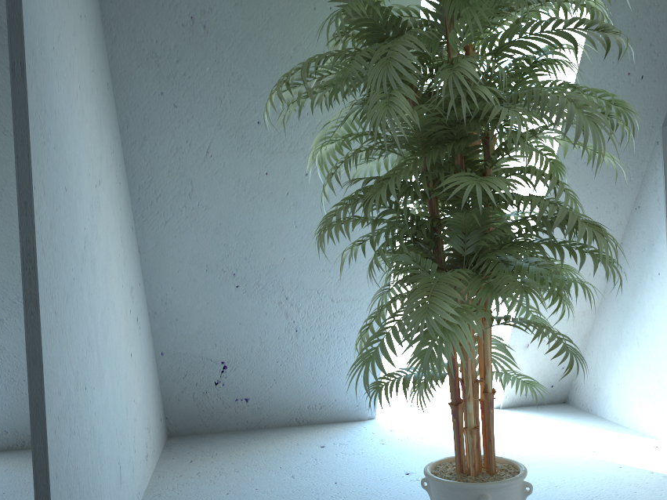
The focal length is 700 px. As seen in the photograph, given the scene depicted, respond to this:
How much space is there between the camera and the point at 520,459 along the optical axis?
2.88m

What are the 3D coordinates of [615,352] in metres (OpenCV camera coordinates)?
(1.38, 0.50, 3.40)

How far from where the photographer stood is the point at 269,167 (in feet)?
9.23

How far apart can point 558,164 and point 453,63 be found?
50 cm

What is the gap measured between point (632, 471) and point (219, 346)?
1867 millimetres

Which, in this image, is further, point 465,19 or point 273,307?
point 273,307

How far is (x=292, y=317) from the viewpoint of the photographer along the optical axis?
10.8ft

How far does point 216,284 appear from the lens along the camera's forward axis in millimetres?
3112

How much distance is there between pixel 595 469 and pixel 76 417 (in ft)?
6.53

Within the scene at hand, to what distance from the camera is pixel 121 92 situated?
255 centimetres

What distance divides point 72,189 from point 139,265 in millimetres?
1199

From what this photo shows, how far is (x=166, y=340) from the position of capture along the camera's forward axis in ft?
10.7

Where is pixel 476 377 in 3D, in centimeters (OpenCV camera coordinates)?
(40, 36, 193)

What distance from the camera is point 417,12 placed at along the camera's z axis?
208 centimetres

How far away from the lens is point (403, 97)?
1.63 meters

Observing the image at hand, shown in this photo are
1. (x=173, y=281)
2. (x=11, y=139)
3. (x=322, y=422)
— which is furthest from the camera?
(x=322, y=422)

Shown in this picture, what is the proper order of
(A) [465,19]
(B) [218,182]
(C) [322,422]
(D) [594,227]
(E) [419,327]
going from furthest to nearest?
(C) [322,422] → (B) [218,182] → (A) [465,19] → (D) [594,227] → (E) [419,327]

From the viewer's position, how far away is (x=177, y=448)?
3374 millimetres

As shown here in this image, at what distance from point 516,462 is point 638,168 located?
168cm

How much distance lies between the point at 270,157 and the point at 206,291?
73 centimetres

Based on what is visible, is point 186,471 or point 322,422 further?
point 322,422

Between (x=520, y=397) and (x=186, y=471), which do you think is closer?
(x=186, y=471)

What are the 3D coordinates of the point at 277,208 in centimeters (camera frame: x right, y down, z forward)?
(-23, -17, 293)
